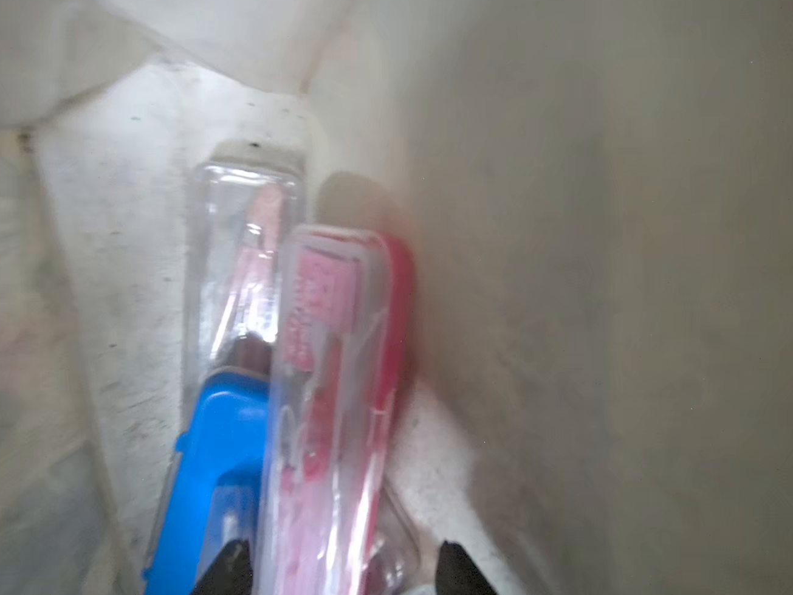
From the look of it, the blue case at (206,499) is 16.4 centimeters from the camera.
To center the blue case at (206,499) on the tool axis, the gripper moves 6.0 centimeters left and 4.3 centimeters down.
